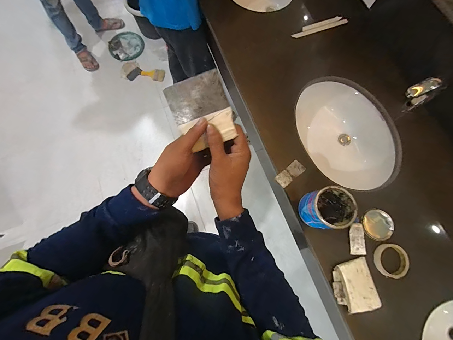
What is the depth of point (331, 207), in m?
0.526
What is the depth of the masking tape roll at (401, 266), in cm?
59.6
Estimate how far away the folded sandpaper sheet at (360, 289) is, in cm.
57.3
